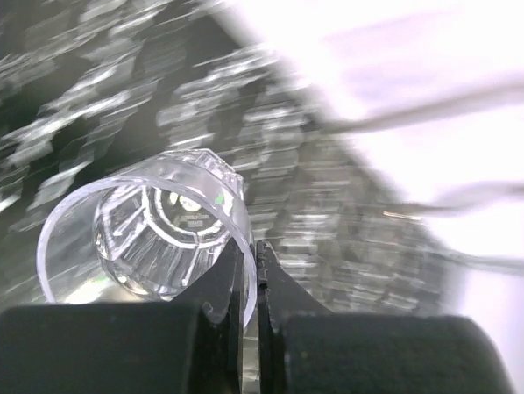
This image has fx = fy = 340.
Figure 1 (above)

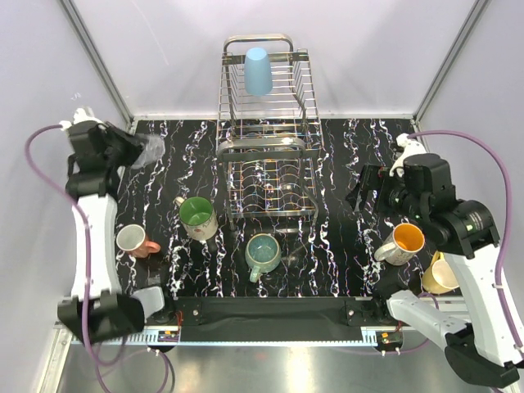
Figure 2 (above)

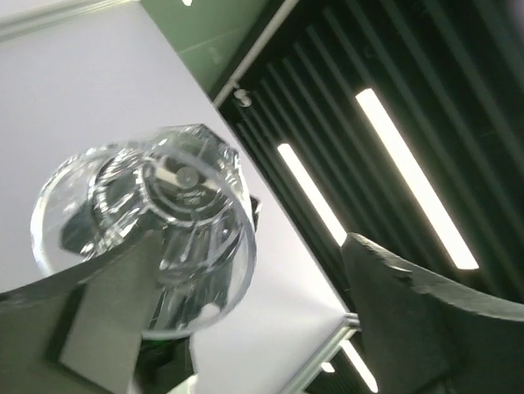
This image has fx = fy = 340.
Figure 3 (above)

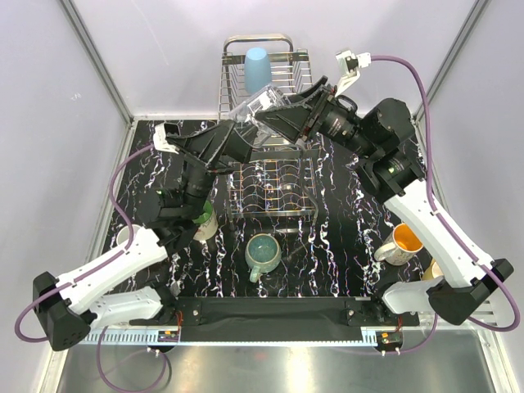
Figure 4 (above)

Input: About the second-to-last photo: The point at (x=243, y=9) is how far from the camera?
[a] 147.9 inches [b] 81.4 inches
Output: [b] 81.4 inches
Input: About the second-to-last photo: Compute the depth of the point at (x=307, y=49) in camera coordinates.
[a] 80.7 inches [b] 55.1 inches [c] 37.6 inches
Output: [a] 80.7 inches
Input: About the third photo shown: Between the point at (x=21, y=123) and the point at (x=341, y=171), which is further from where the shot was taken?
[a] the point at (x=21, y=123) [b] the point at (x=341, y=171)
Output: [b] the point at (x=341, y=171)
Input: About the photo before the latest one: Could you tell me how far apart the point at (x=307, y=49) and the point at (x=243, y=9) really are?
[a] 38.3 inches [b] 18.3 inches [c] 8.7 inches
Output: [b] 18.3 inches
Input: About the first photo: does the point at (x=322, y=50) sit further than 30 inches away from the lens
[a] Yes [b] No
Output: [b] No
